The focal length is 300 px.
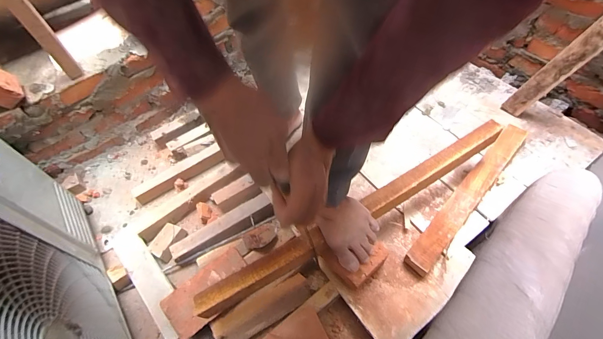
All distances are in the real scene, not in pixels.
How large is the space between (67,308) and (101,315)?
0.10m

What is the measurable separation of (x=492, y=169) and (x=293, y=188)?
640mm

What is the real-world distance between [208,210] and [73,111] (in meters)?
0.47

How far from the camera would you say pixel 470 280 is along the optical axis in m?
0.19

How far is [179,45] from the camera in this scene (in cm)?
23.0

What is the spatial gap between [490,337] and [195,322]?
60.3cm

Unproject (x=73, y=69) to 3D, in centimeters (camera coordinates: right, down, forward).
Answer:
(-60.2, -26.5, 78.0)

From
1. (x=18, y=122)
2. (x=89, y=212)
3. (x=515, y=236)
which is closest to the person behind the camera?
(x=515, y=236)

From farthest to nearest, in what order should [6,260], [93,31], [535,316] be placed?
[93,31]
[6,260]
[535,316]

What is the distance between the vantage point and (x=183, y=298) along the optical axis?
63.0cm

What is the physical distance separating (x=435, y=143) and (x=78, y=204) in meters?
1.01

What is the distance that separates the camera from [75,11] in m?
1.29

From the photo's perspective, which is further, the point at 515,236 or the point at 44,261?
the point at 44,261

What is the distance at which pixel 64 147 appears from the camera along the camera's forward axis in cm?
87.5

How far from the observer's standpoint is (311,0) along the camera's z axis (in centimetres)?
106.8

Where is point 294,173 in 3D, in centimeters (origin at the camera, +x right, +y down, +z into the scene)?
(-0.8, 0.5, 32.0)

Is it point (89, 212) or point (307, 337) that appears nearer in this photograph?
point (307, 337)

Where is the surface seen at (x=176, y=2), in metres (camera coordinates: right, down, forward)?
(-0.097, -0.130, 0.230)

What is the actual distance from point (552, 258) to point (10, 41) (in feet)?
5.50

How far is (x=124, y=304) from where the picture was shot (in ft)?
2.29

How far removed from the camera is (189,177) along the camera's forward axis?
0.89 meters

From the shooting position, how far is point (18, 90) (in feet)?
2.42

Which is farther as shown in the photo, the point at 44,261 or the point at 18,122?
the point at 18,122
